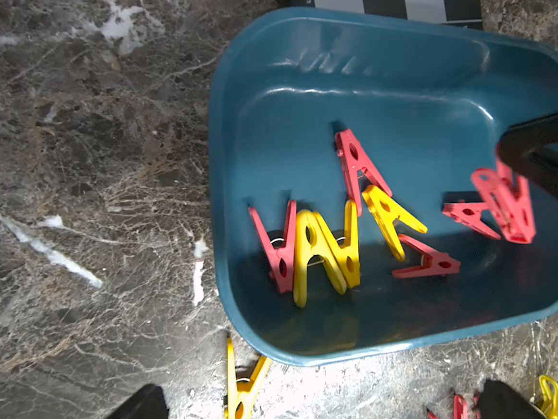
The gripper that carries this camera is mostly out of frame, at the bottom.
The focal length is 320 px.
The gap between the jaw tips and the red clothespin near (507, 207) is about 5.7 inches.
